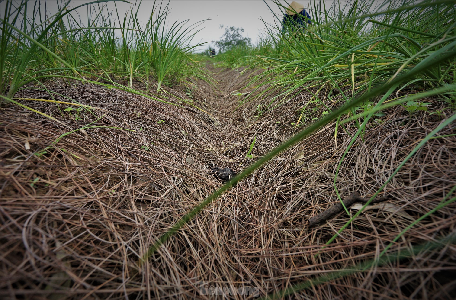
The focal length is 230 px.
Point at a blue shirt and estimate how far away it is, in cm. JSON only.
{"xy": [296, 20], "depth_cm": 365.3}
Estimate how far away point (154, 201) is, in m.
1.832
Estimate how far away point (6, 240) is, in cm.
131.0
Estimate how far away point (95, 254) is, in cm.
146.2
